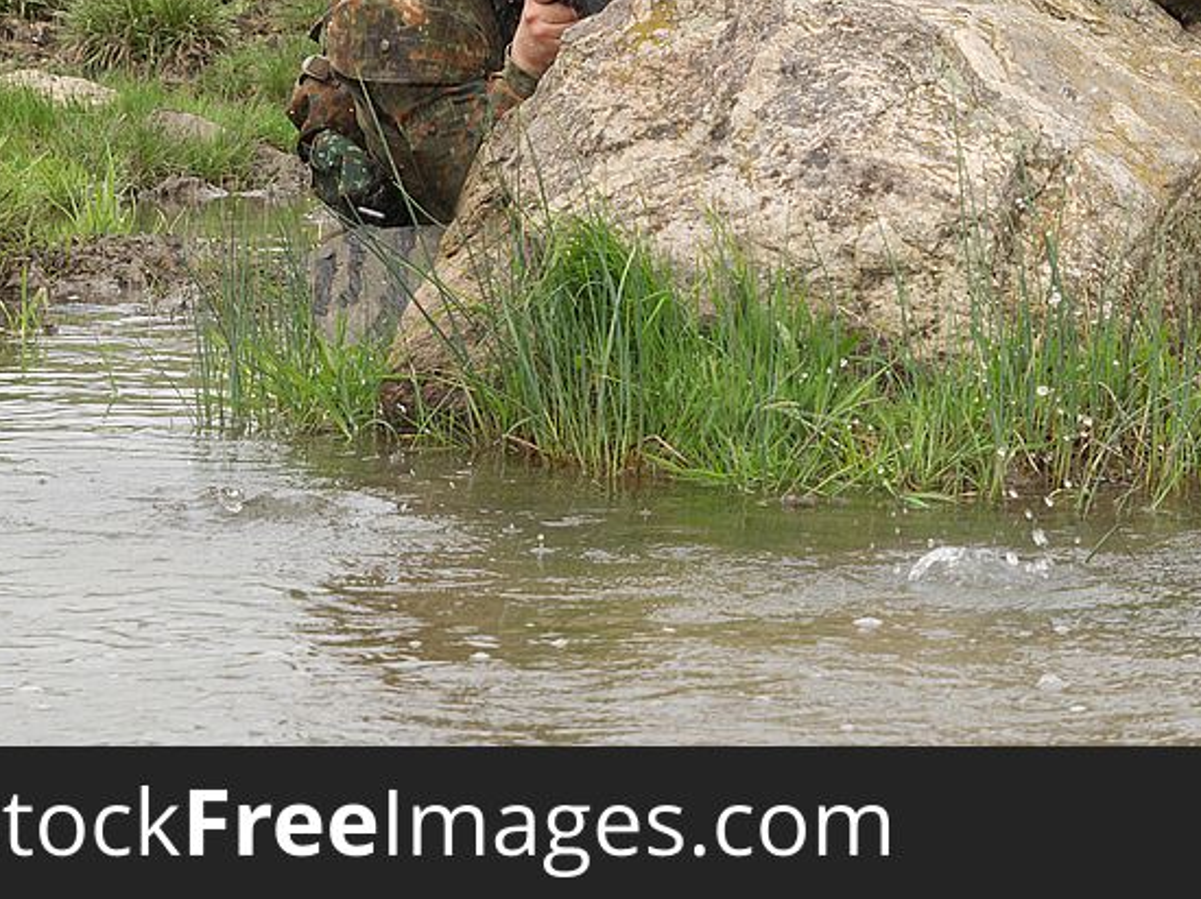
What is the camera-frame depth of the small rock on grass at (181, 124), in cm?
1046.9
